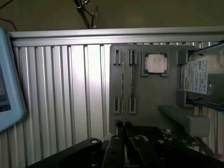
<question>Camera distance of the table slats at [79, 74] in m? Round it.</question>
<answer>0.33 metres</answer>
<question>Point [100, 59] to the table slats at [79, 74], how far in m? Round it.</question>
<answer>0.06 metres</answer>
<question>Please estimate how far point [185, 21] lies from point [206, 5]. (Unit: m) Round it.</question>
<answer>0.23 metres</answer>
<question>Okay, how far behind point [142, 72] does point [185, 21] sit in m? Round it.</question>
<answer>0.89 metres</answer>
<question>depth from camera for point [28, 154]
(Unit: m) Round it.</question>
<answer>0.34 metres</answer>
<question>Estimate depth: point [100, 59]. (Unit: m) Round it.</question>
<answer>0.33 metres</answer>
<question>What's the range from the camera to point [46, 28] in m? Round it.</question>
<answer>1.19 metres</answer>
